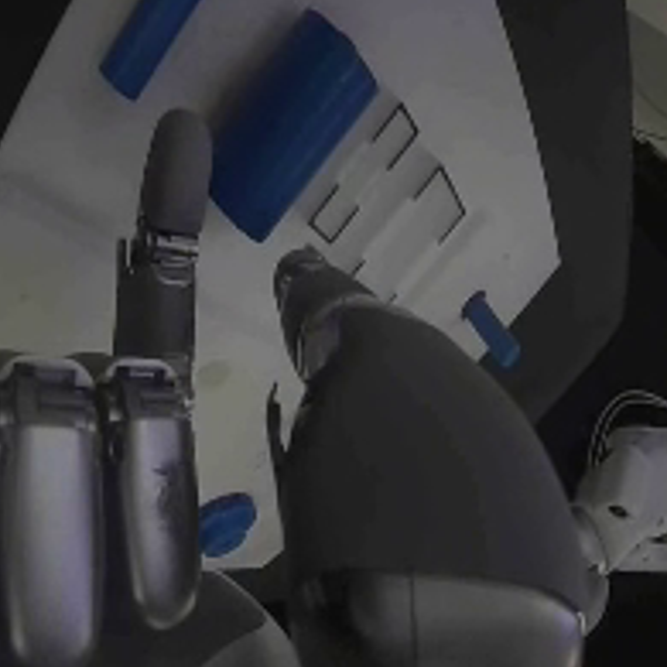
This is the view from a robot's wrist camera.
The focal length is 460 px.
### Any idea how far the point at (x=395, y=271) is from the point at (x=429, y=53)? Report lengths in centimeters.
8.5 cm.

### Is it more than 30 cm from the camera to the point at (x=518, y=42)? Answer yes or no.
No.

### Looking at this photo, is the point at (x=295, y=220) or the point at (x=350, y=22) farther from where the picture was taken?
The point at (x=295, y=220).

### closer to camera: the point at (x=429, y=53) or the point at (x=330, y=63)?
The point at (x=330, y=63).

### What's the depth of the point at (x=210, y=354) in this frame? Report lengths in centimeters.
20.5 cm.

